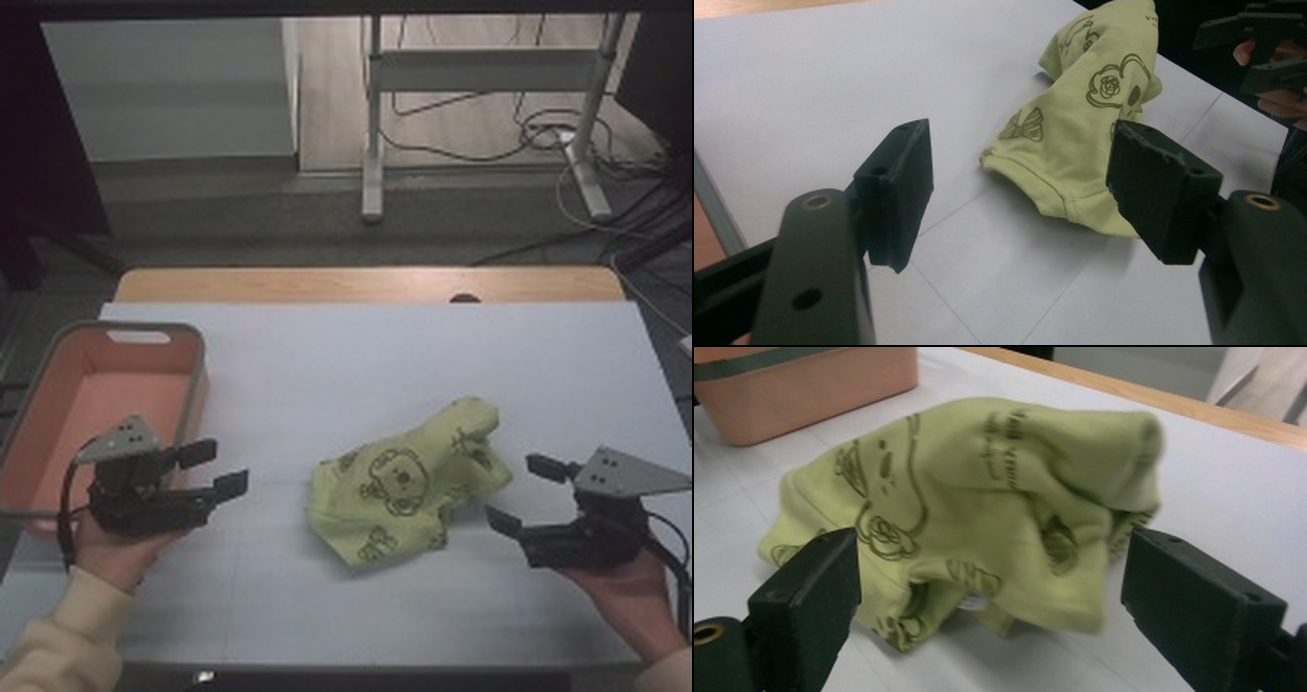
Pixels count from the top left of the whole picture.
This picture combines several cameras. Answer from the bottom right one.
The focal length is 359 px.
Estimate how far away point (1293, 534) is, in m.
0.25
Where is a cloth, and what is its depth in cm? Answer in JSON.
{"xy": [980, 510], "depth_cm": 16.0}
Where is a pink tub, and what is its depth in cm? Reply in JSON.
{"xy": [798, 380], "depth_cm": 37.0}
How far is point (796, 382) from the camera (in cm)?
37.0
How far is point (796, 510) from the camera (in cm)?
23.1
